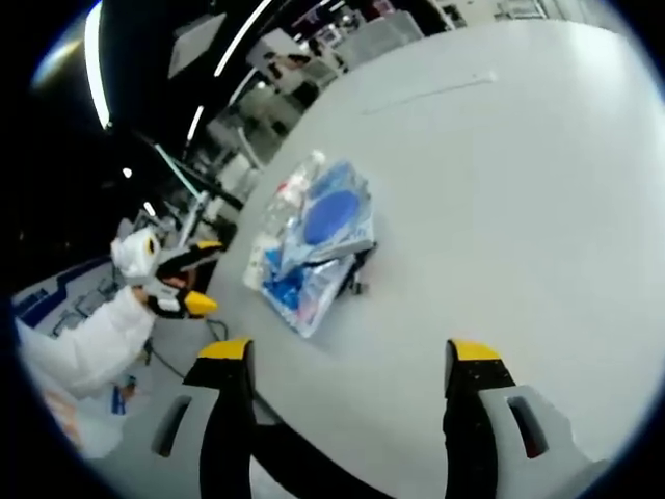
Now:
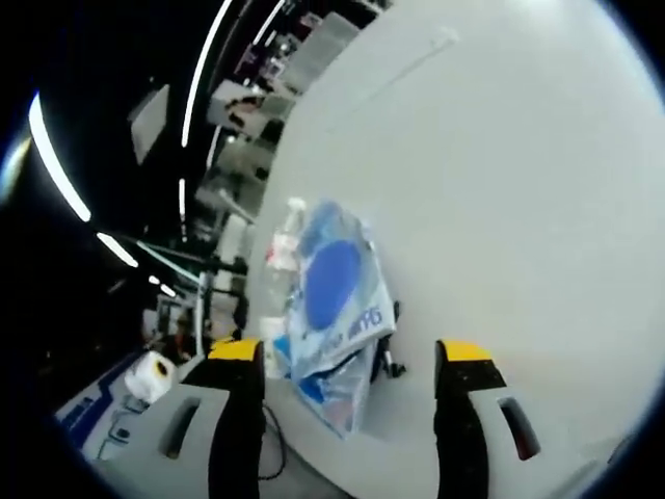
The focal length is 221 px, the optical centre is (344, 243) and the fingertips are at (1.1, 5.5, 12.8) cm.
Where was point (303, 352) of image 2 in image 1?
[294, 256]
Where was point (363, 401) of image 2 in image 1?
[327, 303]
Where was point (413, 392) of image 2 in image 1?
[367, 311]
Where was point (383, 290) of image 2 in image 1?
[371, 222]
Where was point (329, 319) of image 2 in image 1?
[322, 238]
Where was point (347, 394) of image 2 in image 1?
[319, 291]
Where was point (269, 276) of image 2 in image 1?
[275, 204]
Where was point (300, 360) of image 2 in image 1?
[290, 260]
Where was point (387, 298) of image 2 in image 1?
[371, 230]
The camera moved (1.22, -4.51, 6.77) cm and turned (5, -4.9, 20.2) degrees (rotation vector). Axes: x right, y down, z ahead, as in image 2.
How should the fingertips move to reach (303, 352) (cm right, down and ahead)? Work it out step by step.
In image 1: (294, 256)
Lens distortion: too large to triangulate
Depth by eye ≈ 16.7 cm
Right of the camera ≈ -3.4 cm
Down from the camera ≈ 9.2 cm
From the fingertips = (right, down, depth) − fingertips = (-3.4, 9.2, 16.7) − (1.1, 5.5, 12.8) = (-4.5, 3.7, 3.9) cm
Between the fingers? no
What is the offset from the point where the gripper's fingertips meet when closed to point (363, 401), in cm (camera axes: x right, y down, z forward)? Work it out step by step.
In image 1: (327, 303)
Lens distortion: too large to triangulate
Depth by eye ≈ 13.7 cm
Right of the camera ≈ 1.4 cm
Down from the camera ≈ 12.2 cm
From the fingertips = (right, down, depth) − fingertips = (1.4, 12.2, 13.7) − (1.1, 5.5, 12.8) = (0.3, 6.7, 0.9) cm
Between the fingers? no
